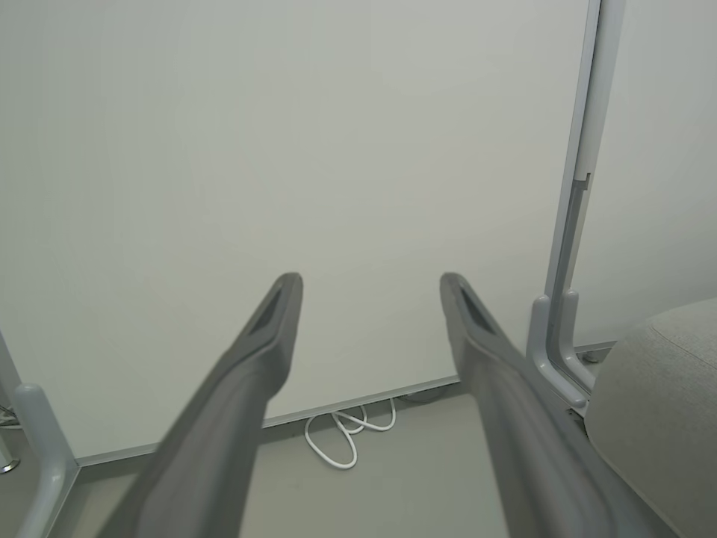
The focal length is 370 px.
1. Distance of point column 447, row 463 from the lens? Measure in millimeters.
Point column 447, row 463 lies at roughly 686 millimeters from the camera.
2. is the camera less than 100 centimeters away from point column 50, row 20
Yep.
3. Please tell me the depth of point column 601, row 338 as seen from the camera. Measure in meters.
The z-distance from the camera to point column 601, row 338 is 0.874 meters.
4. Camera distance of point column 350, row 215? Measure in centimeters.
Point column 350, row 215 sits 60.3 centimeters from the camera.
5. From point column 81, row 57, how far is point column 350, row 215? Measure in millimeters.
The direct distance between point column 81, row 57 and point column 350, row 215 works out to 407 millimeters.
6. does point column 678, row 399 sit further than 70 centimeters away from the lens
Nope.
